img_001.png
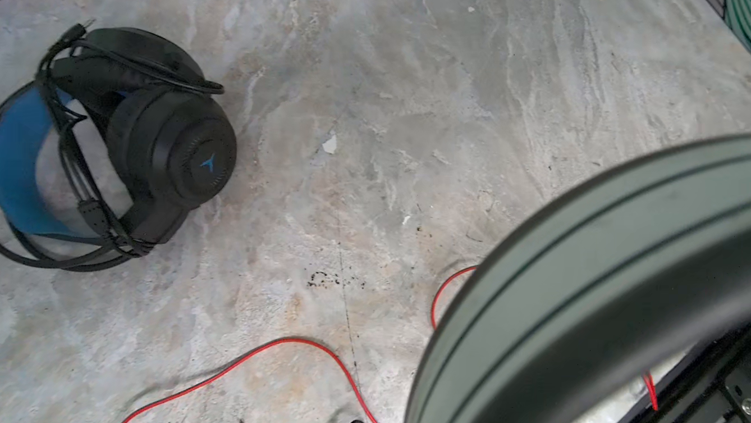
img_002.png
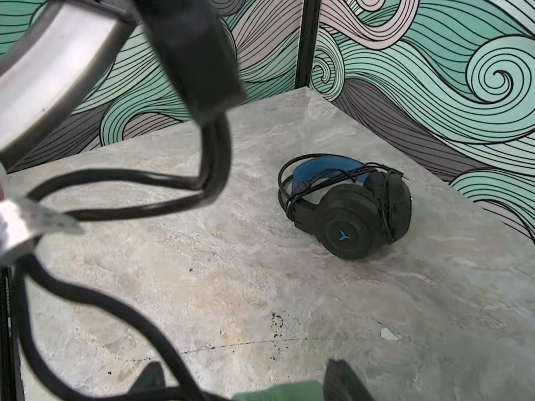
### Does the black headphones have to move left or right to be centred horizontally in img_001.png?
right

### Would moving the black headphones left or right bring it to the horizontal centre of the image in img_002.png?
left

